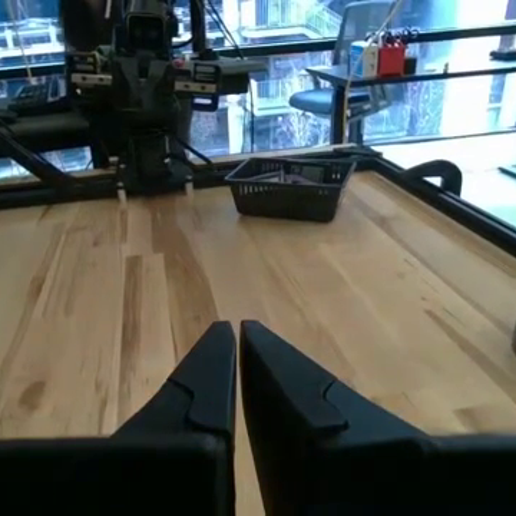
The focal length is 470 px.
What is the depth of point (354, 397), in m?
0.07
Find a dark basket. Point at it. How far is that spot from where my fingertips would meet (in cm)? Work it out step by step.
Where the fingertips would meet: pixel (246, 338), depth ≈ 10.9 cm
Dark basket: pixel (265, 199), depth ≈ 61.4 cm
Forward = object depth − fingertip depth = 61.4 − 10.9 = 50.5 cm
Right of the fingertips ≈ 7.4 cm
Down from the fingertips ≈ -9.6 cm
Distance = √(forward² + right² + down²) = √(50.5² + 7.4² + (-9.6)²) = 51.9 cm
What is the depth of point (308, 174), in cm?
66.2
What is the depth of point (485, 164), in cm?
342.8
